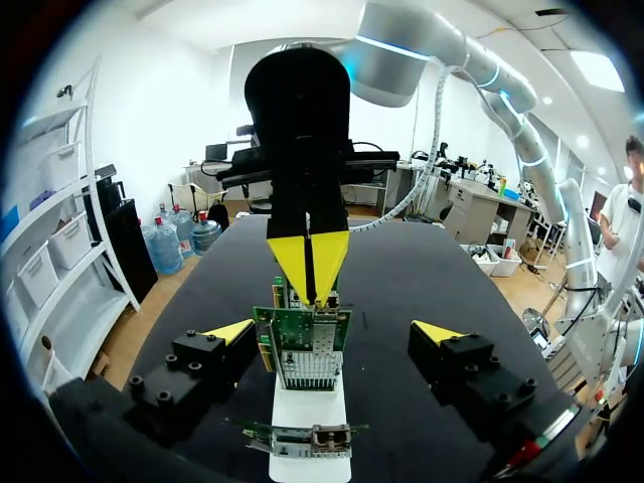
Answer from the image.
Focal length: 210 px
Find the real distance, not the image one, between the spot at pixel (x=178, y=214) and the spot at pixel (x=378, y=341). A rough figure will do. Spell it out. two hundred centimetres
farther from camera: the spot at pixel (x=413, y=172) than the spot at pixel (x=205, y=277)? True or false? true
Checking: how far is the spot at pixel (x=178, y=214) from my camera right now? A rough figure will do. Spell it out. one hundred fifty-six centimetres
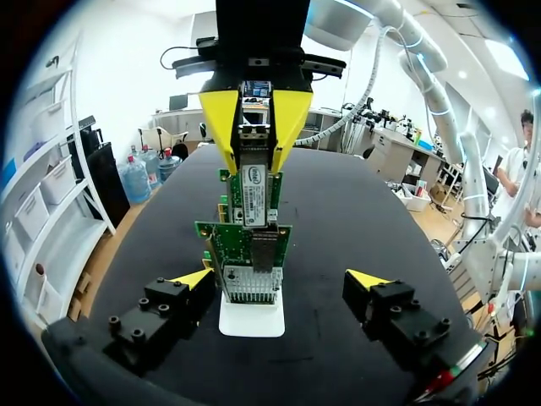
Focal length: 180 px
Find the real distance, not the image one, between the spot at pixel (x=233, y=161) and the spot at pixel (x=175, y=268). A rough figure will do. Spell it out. twenty-two centimetres
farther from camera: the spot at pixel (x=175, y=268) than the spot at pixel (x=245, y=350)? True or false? true
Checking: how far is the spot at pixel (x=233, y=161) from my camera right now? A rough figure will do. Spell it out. ten centimetres
